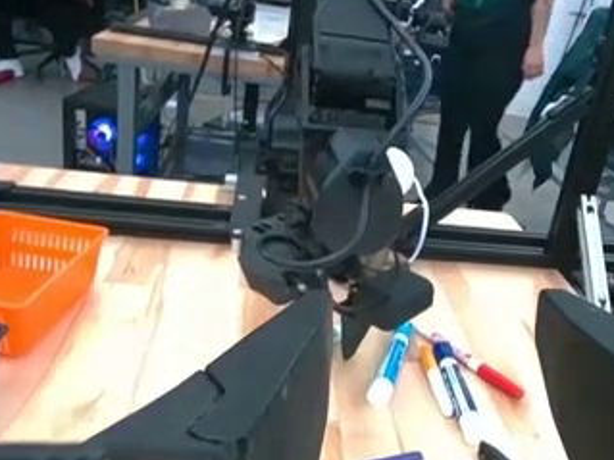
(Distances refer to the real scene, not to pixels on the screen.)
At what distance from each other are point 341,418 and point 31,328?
25.4cm

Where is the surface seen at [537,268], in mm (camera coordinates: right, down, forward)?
(301, 50, 782)

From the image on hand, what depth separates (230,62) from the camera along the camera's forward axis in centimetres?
188.2

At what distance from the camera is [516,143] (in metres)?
0.716

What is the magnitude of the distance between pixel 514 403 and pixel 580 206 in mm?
318

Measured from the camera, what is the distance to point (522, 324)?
2.136ft

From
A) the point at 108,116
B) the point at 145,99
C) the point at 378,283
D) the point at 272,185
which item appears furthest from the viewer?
the point at 108,116

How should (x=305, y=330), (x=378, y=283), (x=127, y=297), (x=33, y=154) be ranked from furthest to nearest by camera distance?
(x=33, y=154)
(x=127, y=297)
(x=378, y=283)
(x=305, y=330)

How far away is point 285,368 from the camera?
7.6cm

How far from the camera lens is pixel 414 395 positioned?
526mm

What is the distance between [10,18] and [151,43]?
2.770 metres

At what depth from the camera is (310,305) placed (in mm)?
100

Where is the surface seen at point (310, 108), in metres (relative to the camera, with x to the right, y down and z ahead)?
(0.004, -0.088, 0.454)

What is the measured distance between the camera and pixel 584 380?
0.085m

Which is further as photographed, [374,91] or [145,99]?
[145,99]

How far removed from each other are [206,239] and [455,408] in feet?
1.210

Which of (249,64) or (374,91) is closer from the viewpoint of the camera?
(374,91)

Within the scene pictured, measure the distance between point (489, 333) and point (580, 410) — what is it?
1.865 ft

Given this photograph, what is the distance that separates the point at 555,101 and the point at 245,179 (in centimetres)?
209.4

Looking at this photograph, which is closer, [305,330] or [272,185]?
[305,330]

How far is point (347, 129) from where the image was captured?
0.446 meters

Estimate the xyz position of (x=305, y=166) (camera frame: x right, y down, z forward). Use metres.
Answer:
(0.000, -0.046, 0.456)

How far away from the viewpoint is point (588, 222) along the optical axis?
28.75 inches
